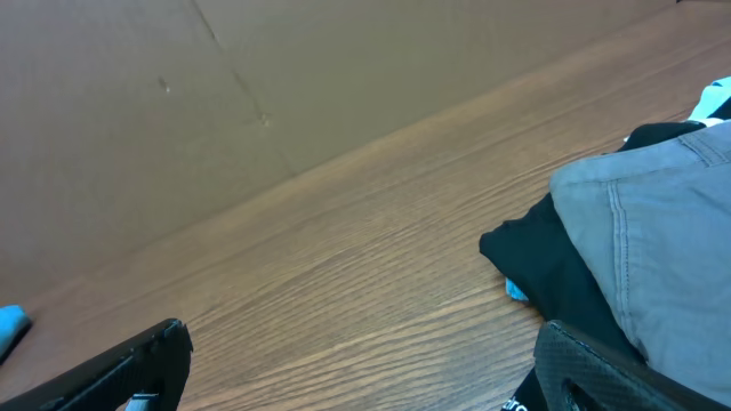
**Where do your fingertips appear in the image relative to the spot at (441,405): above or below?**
above

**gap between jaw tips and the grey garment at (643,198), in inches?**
10.3 inches

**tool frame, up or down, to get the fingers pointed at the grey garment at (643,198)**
down

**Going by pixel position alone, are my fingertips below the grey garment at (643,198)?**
yes

